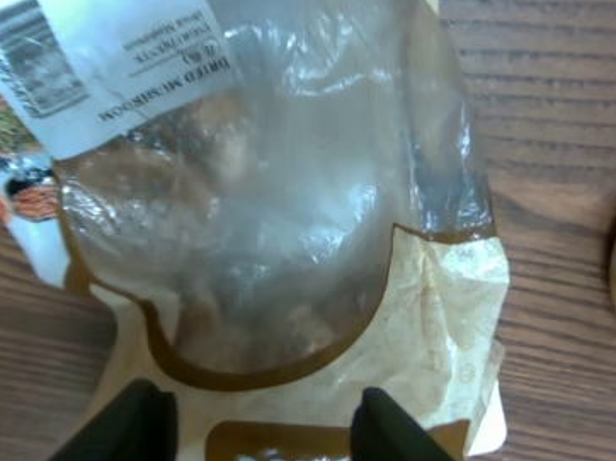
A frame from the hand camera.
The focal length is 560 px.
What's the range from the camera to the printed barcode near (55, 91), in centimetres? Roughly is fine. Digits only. 12
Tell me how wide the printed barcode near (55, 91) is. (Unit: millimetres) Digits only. 12
